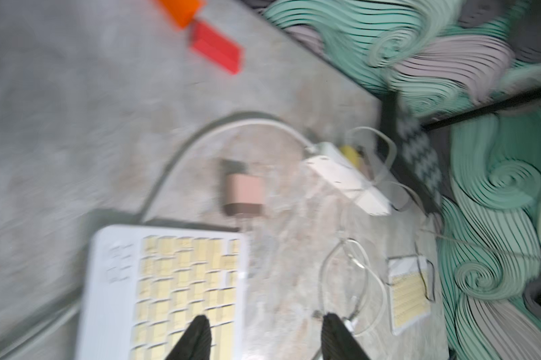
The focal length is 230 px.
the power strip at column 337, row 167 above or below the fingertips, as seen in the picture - above
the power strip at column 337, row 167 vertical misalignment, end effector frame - 0.03 m down
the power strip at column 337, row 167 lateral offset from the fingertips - 0.11 m right
